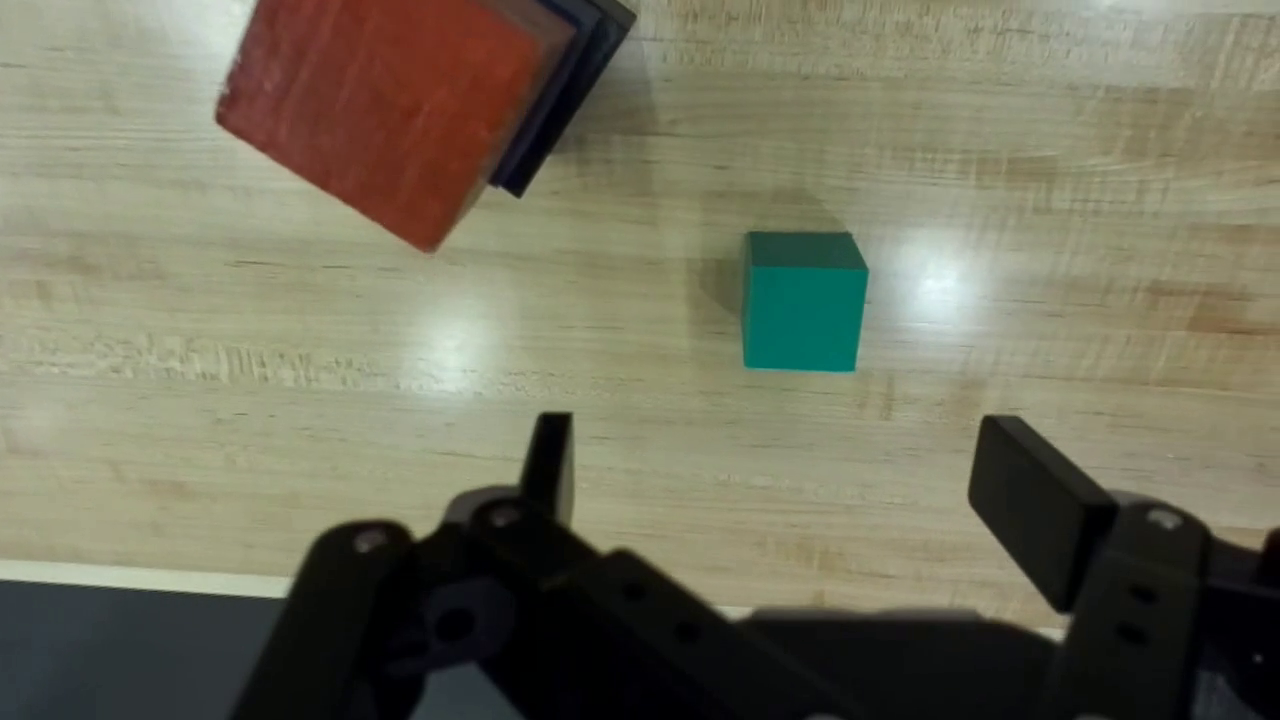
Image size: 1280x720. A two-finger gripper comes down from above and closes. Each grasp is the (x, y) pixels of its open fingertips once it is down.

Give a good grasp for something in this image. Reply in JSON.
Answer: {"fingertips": [[717, 291], [871, 293]]}

